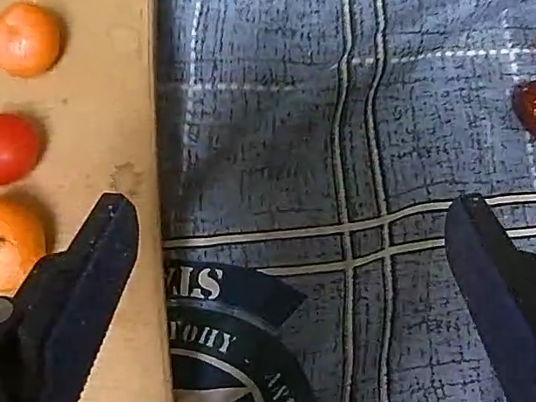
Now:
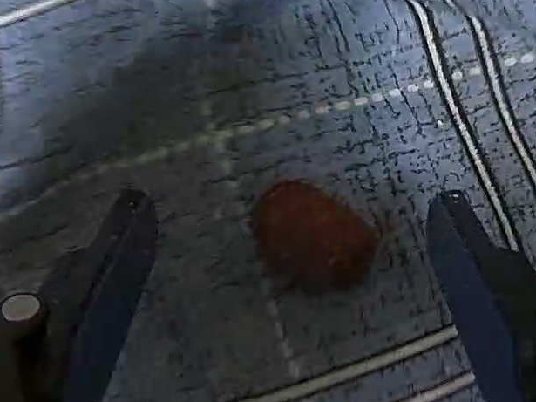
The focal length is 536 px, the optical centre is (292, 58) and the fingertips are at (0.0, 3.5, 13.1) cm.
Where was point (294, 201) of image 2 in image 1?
out of view
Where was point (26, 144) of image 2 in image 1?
[403, 31]
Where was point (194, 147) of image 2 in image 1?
[499, 54]
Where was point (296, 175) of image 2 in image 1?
out of view
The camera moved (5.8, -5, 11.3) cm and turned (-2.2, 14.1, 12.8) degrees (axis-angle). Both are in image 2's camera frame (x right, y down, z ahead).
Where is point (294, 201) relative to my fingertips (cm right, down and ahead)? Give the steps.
Same point in image 1: out of view, so can't triangulate
Depth ≈ 12.7 cm
Right of the camera = (x − centre x) × depth / focal length = (294 − 292) × 12.7 / 536 = 0.0 cm
Down from the camera = (y − centre y) × depth / focal length = (201 − 58) × 12.7 / 536 = 3.4 cm
Offset = (right, down, depth) − fingertips = (0.0, 3.4, 12.7) − (0.0, 3.5, 13.1) = (0.0, -0.1, -0.4) cm
Would the fingertips close on that exact spot? yes
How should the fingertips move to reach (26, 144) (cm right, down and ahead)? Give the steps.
Same point in image 1: (403, 31)
Lens distortion: too large to triangulate
Depth ≈ 11.7 cm
Right of the camera ≈ -6.4 cm
Down from the camera ≈ 2.1 cm
Offset = (right, down, depth) − fingertips = (-6.4, 2.1, 11.7) − (0.0, 3.5, 13.1) = (-6.4, -1.4, -1.4) cm
Would the fingertips close on that exact spot? no
